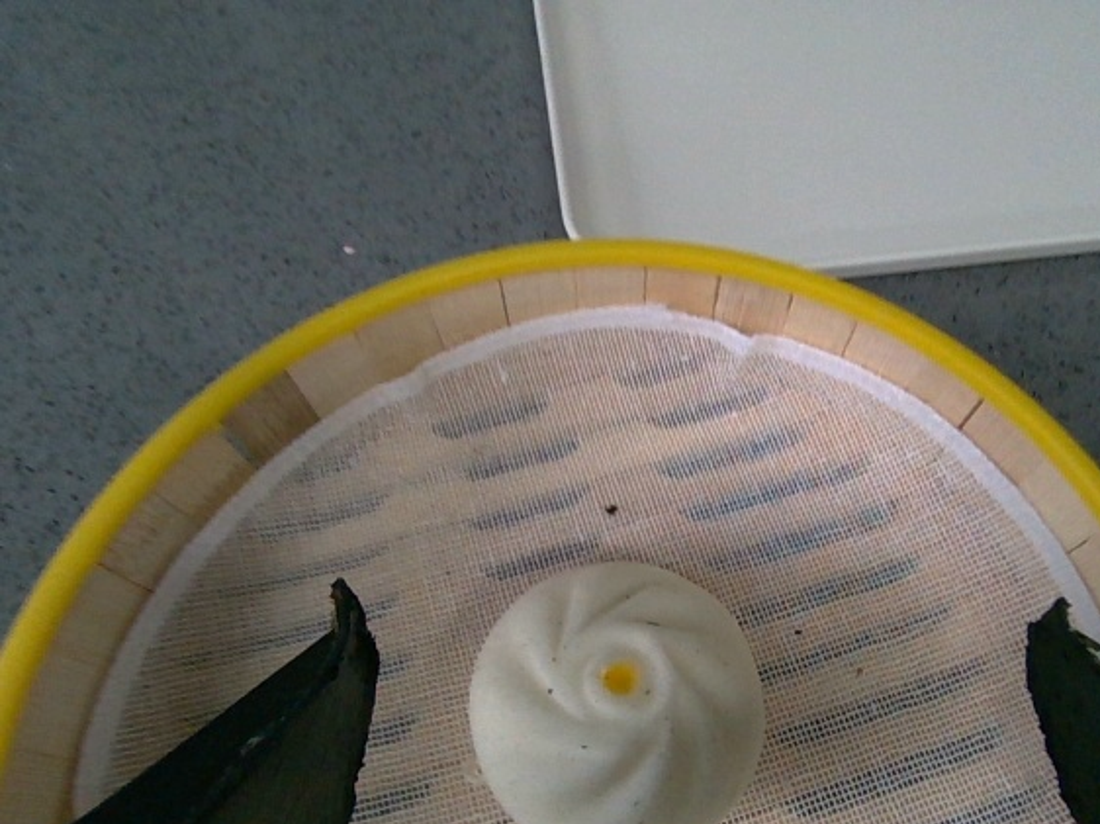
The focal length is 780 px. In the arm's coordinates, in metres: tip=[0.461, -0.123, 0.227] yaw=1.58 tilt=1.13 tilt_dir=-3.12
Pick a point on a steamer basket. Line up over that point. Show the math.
Steamer basket: pixel (380, 333)
Going straight down, the gripper lands at: (678, 730)
Error right in the picture: about -0.065 m
Error up in the picture: about 0.086 m
Picture right, in the arm's axes = (cos(yaw), sin(yaw)) = (cos(1.58), sin(1.58)) = (-0.009, 1.000)
Picture up, in the arm's axes = (-sin(yaw), cos(yaw)) = (-1.000, -0.009)
Move = error right * picture right + error up * picture up = -0.065 * (-0.009, 1.000) + 0.086 * (-1.000, -0.009) = (-0.085, -0.066) m
Goal = tip + move = (0.461, -0.123) + (-0.085, -0.066) = (0.376, -0.189) m
Length of the move = sqrt((-0.085)^2 + (-0.066)^2) = 0.108 m
Lined up already (within 0.02 m)? 0.108 >= 0.02, so no
